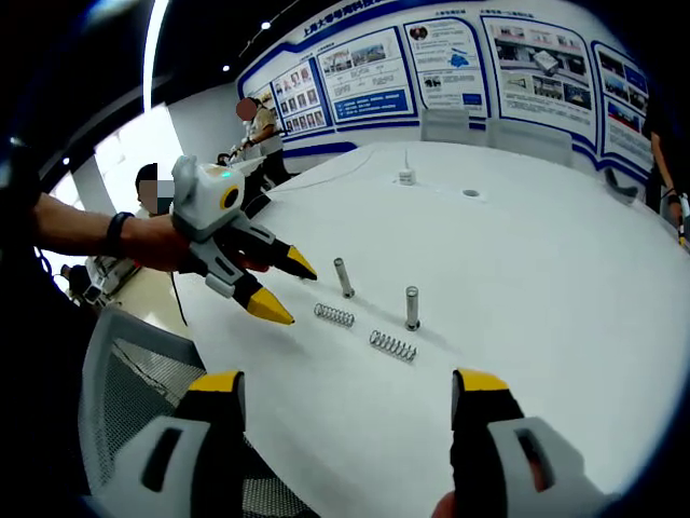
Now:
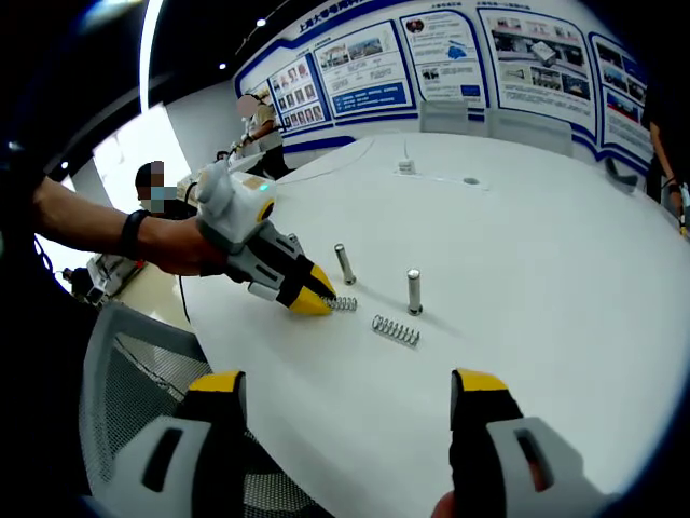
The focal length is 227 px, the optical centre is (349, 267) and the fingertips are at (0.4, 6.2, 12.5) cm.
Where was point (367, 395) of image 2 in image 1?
[364, 407]
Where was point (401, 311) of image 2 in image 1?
[399, 326]
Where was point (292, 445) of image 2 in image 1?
[289, 449]
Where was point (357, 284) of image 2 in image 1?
[355, 297]
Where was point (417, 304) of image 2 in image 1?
[415, 320]
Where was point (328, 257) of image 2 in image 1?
[327, 269]
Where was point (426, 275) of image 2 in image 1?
[424, 290]
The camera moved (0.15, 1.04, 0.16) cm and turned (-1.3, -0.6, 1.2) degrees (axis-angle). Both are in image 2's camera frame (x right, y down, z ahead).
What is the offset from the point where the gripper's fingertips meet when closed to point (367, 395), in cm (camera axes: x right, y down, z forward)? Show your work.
Match in image 1: (364, 407)
Lens distortion: too large to triangulate
Depth by eye ~ 18.4 cm
Right of the camera ~ 1.6 cm
Down from the camera ~ 11.7 cm
Offset = (right, down, depth) - fingertips = (1.6, 11.7, 18.4) - (0.4, 6.2, 12.5) = (1.2, 5.5, 5.9) cm
If I closed now, would that point be between the fingertips? no
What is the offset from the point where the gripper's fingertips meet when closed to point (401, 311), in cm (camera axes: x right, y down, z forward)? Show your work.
Match in image 1: (399, 326)
Lens distortion: small
With the camera's turn undone = (399, 326) rotated by (1.3, 0.6, -1.2) degrees = (402, 320)
Disparity in y = 320 - 311 = 9 px, too small to triangulate
Depth by eye ~ 24.7 cm
Right of the camera ~ 5.8 cm
Down from the camera ~ 4.9 cm
Offset = (right, down, depth) - fingertips = (5.8, 4.9, 24.7) - (0.4, 6.2, 12.5) = (5.4, -1.3, 12.2) cm
If I closed now, would that point be between the fingertips? no
